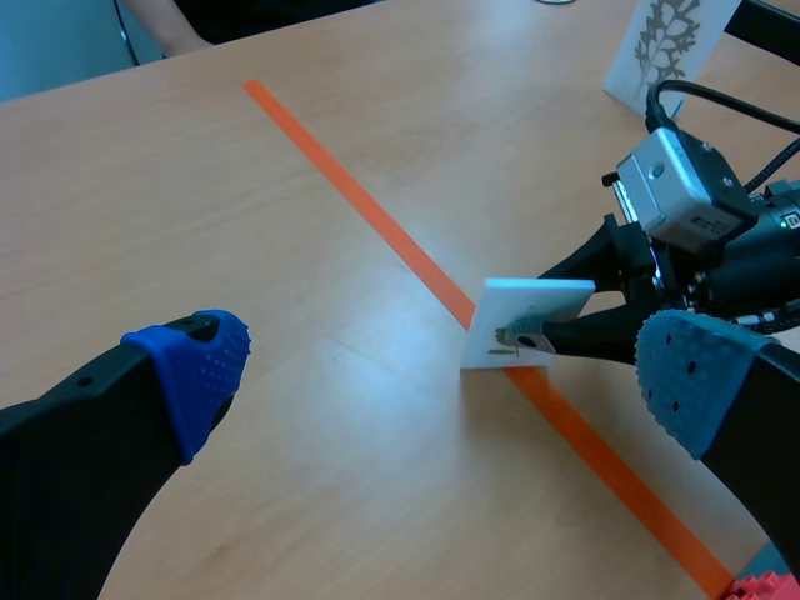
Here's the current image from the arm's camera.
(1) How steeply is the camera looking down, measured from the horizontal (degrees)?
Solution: 54 deg.
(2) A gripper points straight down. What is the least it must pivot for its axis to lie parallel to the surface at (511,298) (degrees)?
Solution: 0 deg.
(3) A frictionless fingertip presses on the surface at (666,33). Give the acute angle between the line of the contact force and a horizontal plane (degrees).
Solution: 5 deg.
